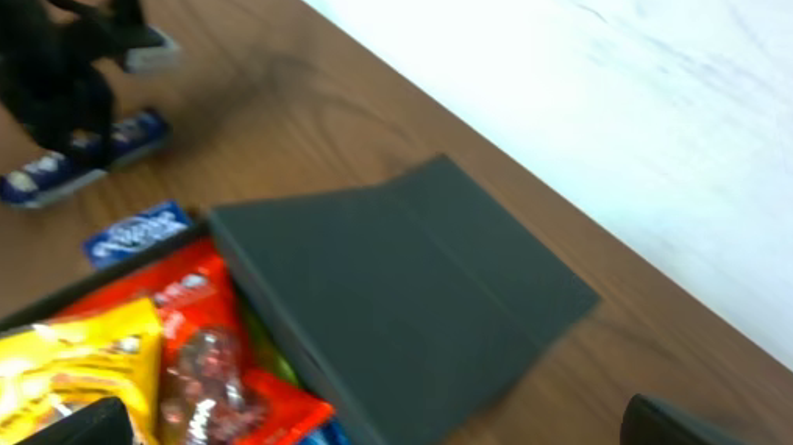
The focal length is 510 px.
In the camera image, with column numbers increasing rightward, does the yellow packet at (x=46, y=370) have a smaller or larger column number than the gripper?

smaller

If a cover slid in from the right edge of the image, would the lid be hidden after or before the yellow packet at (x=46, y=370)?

before

